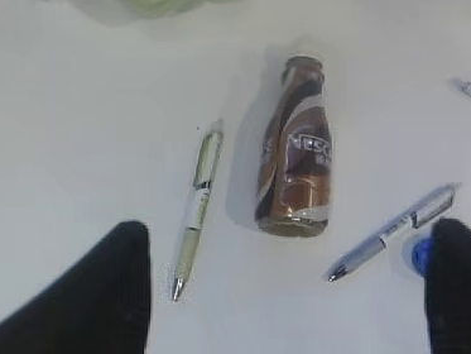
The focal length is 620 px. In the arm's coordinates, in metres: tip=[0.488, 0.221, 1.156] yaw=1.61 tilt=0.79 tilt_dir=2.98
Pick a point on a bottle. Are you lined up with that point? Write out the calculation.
Bottle: at (296, 152)
Where the gripper would land if lowered straight down: (177, 336)
Gap right in the picture ≈ 0.076 m
Gap up in the picture ≈ 0.131 m
Picture right, in the arm's axes = (cos(yaw), sin(yaw)) = (cos(1.61), sin(1.61)) = (-0.039, 0.999)
Picture up, in the arm's axes = (-sin(yaw), cos(yaw)) = (-0.999, -0.039)
Move = gap right * picture right + gap up * picture up = 0.076 * (-0.039, 0.999) + 0.131 * (-0.999, -0.039) = (-0.134, 0.071) m
New position = tip + move = (0.488, 0.221) + (-0.134, 0.071) = (0.354, 0.292) m
Distance to move = sqrt((-0.134)^2 + 0.071^2) = 0.152 m
Lined up (within 0.02 m)? 0.152 >= 0.02, so no
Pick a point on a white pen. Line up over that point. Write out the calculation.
White pen: at (438, 200)
Where the gripper would land if lowered straight down: (177, 336)
Gap right in the picture ≈ 0.213 m
Gap up in the picture ≈ 0.114 m
Picture right, in the arm's axes = (cos(yaw), sin(yaw)) = (cos(1.61), sin(1.61)) = (-0.039, 0.999)
Picture up, in the arm's axes = (-sin(yaw), cos(yaw)) = (-0.999, -0.039)
Move = gap right * picture right + gap up * picture up = 0.213 * (-0.039, 0.999) + 0.114 * (-0.999, -0.039) = (-0.122, 0.208) m
New position = tip + move = (0.488, 0.221) + (-0.122, 0.208) = (0.366, 0.429) m
Distance to move = sqrt((-0.122)^2 + 0.208^2) = 0.241 m
Lined up before the move (within 0.02 m)? 0.241 >= 0.02, so no
